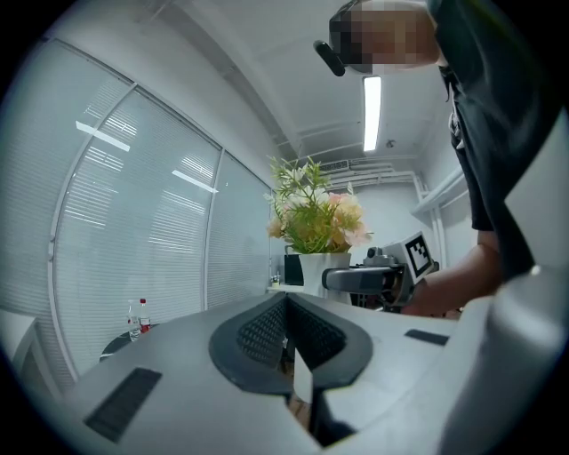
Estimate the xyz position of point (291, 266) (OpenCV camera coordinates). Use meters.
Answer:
(0.098, 0.615, 2.076)

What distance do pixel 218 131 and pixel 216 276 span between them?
1.614 m

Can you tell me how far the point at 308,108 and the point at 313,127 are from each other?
40.3 centimetres

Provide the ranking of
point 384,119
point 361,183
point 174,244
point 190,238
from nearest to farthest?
point 174,244
point 190,238
point 384,119
point 361,183

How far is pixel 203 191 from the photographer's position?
111.7 cm

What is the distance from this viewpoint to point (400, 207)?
252.0cm

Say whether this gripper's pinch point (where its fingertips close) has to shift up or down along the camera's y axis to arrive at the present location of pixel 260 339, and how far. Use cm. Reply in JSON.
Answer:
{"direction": "down", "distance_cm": 1.8}

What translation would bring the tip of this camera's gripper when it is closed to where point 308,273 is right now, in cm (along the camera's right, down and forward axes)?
(2.5, 0.9, 6.6)

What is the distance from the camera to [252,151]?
188.4 centimetres

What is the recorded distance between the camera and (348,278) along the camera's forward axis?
0.447 ft

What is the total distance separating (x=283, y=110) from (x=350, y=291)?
2.634m

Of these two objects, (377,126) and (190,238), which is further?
(377,126)

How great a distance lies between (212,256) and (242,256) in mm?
410

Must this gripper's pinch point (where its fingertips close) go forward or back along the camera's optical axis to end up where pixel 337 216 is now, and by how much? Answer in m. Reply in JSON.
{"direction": "forward", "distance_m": 0.040}

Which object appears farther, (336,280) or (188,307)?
(188,307)

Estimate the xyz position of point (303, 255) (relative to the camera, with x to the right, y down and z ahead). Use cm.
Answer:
(2.6, 3.9, 18.3)

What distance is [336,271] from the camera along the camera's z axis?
14.2 centimetres

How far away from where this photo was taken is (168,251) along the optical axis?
804 millimetres

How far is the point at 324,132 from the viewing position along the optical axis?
6.824ft

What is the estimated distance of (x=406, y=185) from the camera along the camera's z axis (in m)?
2.496

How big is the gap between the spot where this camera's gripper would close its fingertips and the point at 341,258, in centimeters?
7.9

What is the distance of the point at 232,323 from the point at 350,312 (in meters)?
0.072

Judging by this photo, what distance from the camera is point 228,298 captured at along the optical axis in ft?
4.068

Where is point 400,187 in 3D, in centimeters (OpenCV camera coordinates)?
(276.8, -97.1, 256.4)

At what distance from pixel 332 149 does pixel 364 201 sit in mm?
1453

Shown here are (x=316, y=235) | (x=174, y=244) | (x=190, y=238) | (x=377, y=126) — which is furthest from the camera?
(x=377, y=126)
